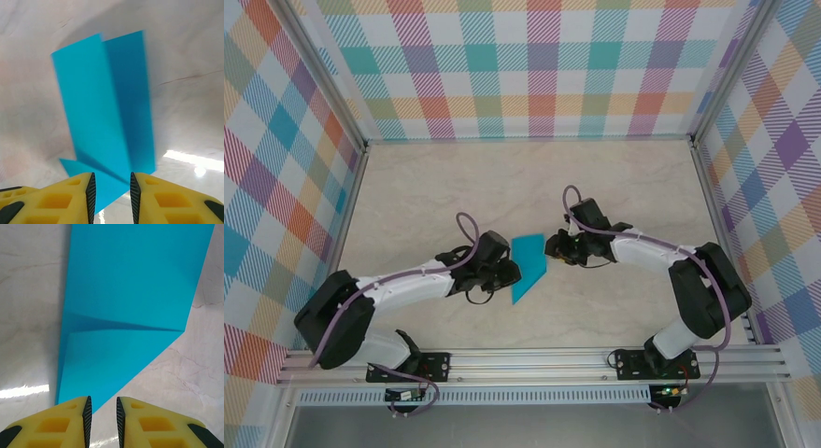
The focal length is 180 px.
**Question:** How far off is the paper near (133, 294) from whoever took this picture in centimeters? A rough figure will do. Spell it out.
**Answer:** Fifteen centimetres.

**Question:** How far off is the spot at pixel (157, 279) from whoever took this picture in centimeters? A rough figure will do. Spell it out.
**Answer:** Sixteen centimetres.

**Question:** How far off is the spot at pixel (169, 239) from whoever took this picture in centimeters? A rough figure will do. Spell it out.
**Answer:** Sixteen centimetres.

**Question:** How far off is the spot at pixel (113, 329) from whoever took this picture in centimeters? A rough figure will do. Spell it out.
**Answer:** Fifteen centimetres.

**Question:** How far off is the spot at pixel (147, 250) from whoever took this picture in centimeters? A rough figure will do. Spell it out.
**Answer:** Fifteen centimetres.

**Question:** How far off is the spot at pixel (86, 436) from whoever took this picture in centimeters? A rough figure will do. Spell it out.
**Answer:** Eight centimetres.

**Question:** Of the spot at pixel (192, 356) and the spot at pixel (7, 232), which lies nearer to the camera?
**Answer:** The spot at pixel (7, 232).

**Question:** What is the direct line distance between the paper near (133, 294) and the spot at pixel (86, 436) in centimeters? A rough figure will do. Spell it out.
**Answer:** Eleven centimetres.

